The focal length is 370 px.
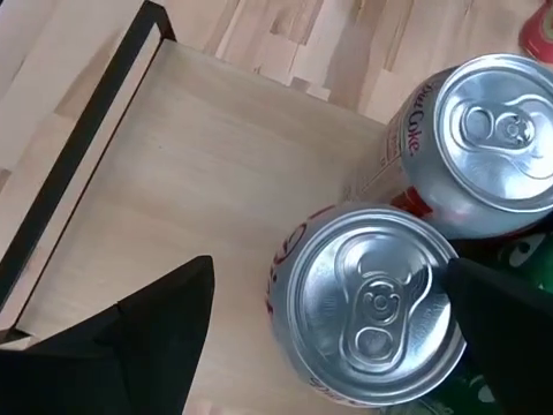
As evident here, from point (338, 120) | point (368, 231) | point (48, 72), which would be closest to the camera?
point (368, 231)

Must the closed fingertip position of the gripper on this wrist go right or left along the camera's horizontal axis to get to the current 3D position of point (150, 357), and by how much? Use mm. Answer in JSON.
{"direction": "left", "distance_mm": 42}

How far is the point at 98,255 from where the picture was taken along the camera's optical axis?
228 mm

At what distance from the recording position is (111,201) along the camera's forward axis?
23.3 centimetres

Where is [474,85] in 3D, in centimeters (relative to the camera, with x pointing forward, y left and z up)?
(11.9, -6.6, 4.1)

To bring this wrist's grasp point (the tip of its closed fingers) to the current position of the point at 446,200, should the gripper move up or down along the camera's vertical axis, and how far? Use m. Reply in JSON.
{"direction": "up", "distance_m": 0.021}

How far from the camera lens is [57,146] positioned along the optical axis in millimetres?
385

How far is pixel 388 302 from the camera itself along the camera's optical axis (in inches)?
4.15

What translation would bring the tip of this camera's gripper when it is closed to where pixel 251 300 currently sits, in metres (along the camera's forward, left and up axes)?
(0.117, 0.033, -0.037)

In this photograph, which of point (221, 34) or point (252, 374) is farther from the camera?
point (221, 34)

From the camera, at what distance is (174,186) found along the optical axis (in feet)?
0.77

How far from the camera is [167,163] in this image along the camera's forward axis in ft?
0.78

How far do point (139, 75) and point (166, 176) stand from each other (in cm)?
6.7

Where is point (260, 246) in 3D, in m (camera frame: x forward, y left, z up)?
(0.230, 0.009, -0.024)

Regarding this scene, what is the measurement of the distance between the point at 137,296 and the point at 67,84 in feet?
1.30

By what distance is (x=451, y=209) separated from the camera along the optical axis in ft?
0.40

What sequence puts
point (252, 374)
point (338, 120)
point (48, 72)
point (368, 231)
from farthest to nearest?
point (48, 72), point (338, 120), point (252, 374), point (368, 231)

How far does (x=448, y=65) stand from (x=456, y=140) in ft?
1.17

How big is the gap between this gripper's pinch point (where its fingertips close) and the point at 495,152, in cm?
6.5

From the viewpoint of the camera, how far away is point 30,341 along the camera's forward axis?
0.22 meters

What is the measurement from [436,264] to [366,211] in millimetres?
26

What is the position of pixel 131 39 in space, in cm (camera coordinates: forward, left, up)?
(21.5, 8.1, 9.4)

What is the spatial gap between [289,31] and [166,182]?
26.9 cm

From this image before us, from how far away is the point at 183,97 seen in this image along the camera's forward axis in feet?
0.80

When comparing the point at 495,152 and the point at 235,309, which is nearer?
the point at 495,152

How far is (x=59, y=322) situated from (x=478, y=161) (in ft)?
0.76

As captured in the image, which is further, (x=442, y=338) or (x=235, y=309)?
(x=235, y=309)
